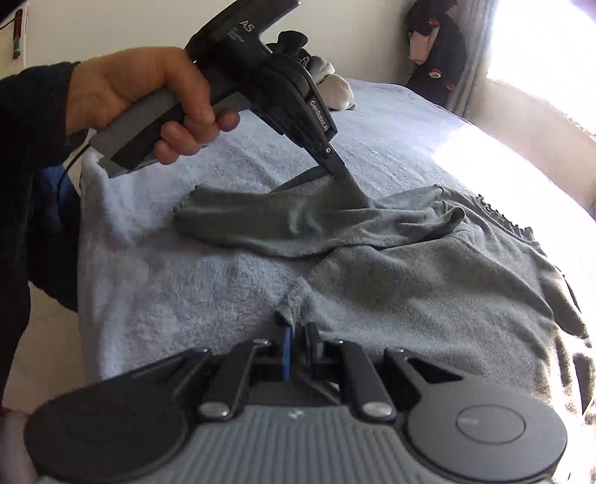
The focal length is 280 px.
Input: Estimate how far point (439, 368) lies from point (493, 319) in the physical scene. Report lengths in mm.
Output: 176
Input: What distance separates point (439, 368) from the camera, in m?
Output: 0.071
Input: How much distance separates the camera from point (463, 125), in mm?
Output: 1167
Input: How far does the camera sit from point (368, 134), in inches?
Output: 22.8
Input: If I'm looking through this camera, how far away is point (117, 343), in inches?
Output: 6.2
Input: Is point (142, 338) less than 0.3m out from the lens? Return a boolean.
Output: true
